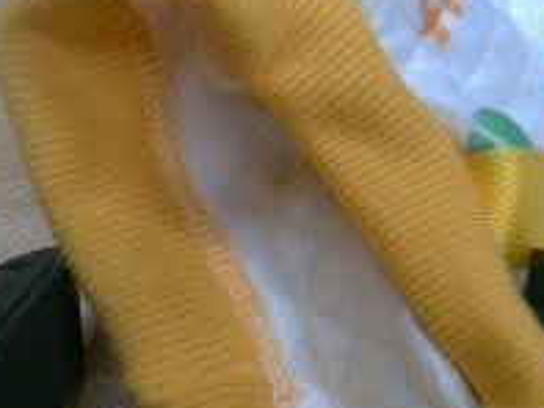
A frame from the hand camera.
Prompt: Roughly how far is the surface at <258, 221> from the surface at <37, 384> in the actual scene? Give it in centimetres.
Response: Around 3.5cm, point to point.

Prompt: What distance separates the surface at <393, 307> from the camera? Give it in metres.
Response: Maybe 0.074m.

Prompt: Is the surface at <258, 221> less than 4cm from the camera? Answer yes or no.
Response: no

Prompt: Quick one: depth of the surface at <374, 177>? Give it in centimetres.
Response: I'd say 7.1cm.

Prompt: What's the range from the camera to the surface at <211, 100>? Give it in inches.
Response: Somewhere near 3.1in.

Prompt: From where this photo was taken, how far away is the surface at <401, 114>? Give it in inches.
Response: 2.8in from the camera.

